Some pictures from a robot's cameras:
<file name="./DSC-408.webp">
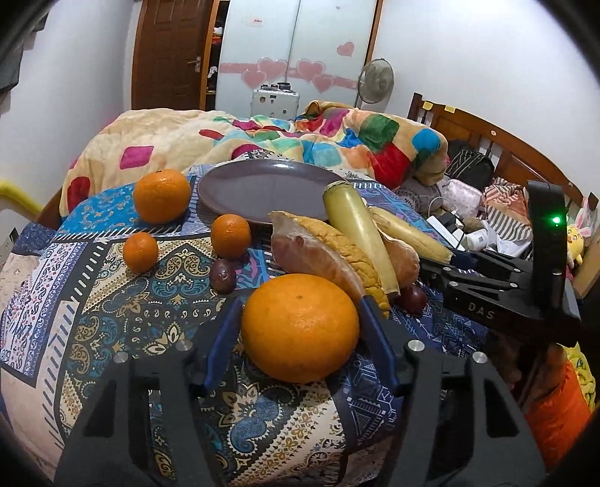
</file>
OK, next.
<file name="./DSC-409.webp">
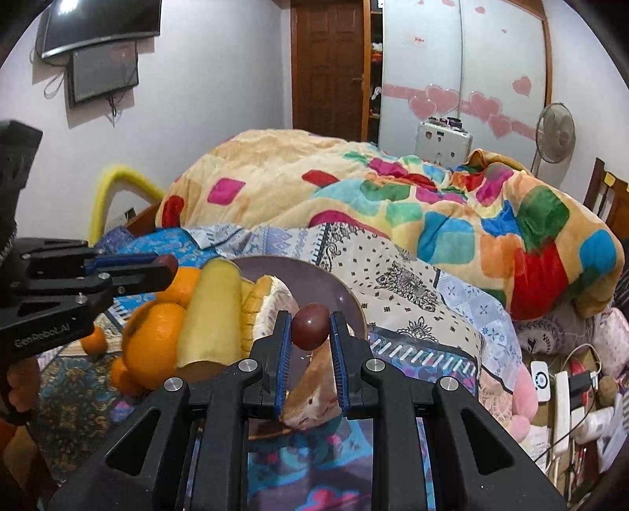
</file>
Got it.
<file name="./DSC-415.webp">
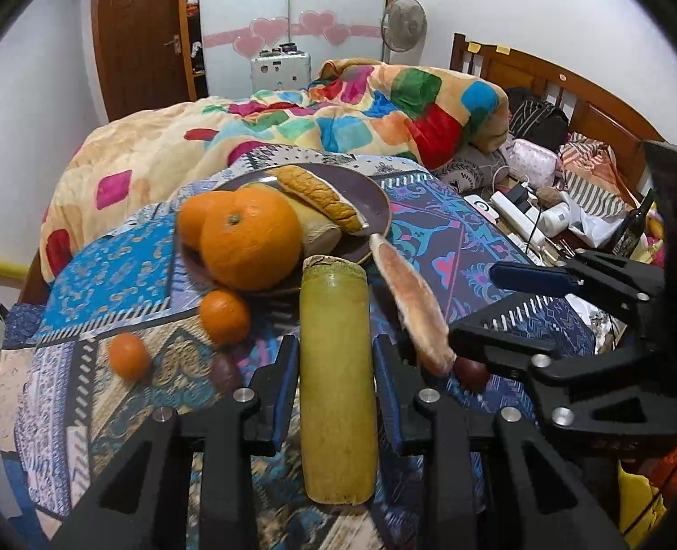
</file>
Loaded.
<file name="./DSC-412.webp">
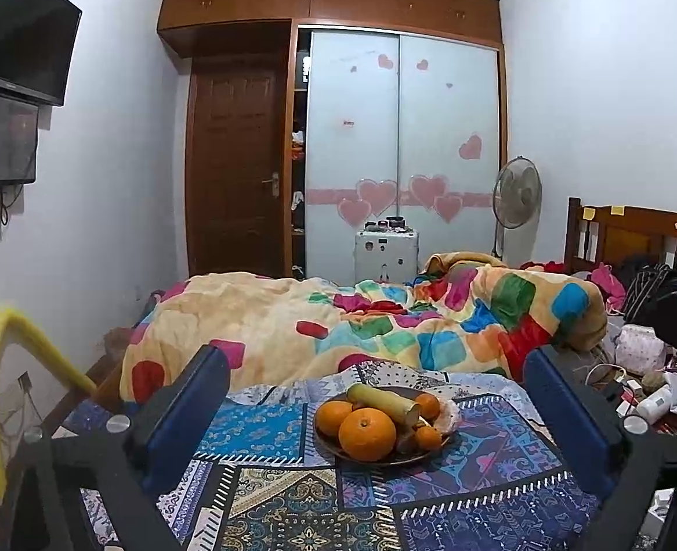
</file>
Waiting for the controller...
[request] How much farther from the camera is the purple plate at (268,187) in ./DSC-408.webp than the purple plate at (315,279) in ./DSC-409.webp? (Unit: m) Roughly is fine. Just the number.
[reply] 0.05
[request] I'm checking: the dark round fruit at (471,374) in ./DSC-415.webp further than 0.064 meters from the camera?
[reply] yes
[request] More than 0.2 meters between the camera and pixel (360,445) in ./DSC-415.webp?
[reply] no
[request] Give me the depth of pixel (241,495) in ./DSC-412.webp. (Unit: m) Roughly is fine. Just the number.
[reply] 0.34
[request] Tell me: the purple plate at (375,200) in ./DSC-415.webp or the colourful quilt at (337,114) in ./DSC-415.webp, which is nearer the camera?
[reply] purple plate
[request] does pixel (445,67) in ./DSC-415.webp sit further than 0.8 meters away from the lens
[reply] yes
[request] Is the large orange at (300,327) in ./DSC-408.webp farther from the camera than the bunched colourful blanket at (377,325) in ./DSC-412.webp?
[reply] no
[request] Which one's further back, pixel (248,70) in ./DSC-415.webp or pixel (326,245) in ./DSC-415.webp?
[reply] pixel (248,70) in ./DSC-415.webp
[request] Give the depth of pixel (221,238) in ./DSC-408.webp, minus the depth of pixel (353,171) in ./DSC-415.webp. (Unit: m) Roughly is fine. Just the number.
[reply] -0.11
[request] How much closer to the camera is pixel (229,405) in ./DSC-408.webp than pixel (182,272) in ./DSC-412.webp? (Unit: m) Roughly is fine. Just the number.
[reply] 2.80
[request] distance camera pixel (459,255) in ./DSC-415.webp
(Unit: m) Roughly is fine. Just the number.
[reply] 0.23
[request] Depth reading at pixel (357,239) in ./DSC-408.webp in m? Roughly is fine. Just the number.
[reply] 0.17
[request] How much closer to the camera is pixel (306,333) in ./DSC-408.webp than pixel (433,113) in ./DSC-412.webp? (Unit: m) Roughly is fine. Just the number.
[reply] 2.09
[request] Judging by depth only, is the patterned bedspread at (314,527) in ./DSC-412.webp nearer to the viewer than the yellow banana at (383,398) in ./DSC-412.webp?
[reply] yes
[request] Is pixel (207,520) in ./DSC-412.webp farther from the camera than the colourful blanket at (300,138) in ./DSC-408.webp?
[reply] no
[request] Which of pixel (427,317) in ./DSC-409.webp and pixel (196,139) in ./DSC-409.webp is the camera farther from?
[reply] pixel (196,139) in ./DSC-409.webp
